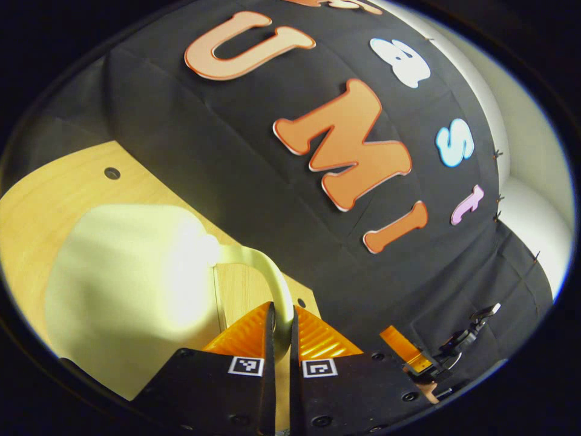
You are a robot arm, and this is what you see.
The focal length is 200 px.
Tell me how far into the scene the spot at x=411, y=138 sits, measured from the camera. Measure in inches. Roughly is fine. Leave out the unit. 19
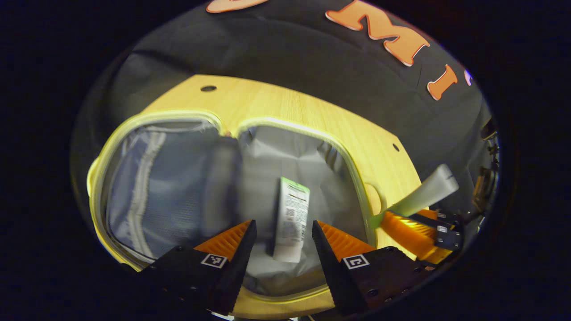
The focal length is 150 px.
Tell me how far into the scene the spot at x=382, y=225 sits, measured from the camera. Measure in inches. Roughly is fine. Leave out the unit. 6
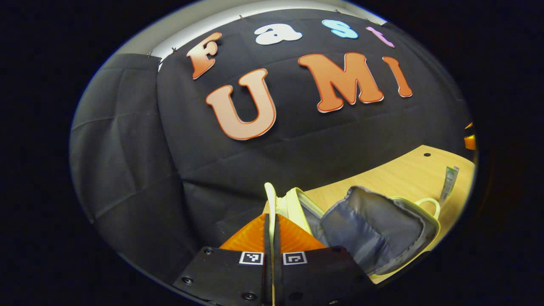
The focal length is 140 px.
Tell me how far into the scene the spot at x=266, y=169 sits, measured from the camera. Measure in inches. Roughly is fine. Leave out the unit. 28
